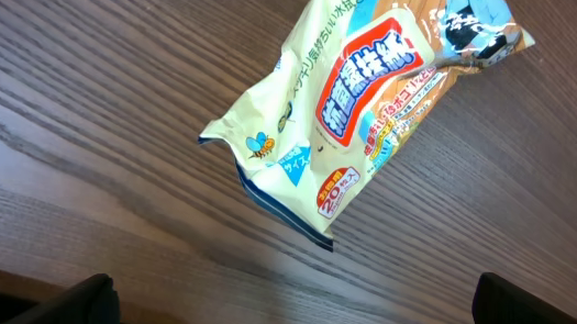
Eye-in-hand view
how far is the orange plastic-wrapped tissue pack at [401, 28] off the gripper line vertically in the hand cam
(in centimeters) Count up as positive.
+5.4
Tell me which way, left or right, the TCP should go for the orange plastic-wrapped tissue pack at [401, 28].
right
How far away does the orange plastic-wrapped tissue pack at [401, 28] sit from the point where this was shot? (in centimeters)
20.7
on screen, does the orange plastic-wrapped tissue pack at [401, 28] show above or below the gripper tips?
above
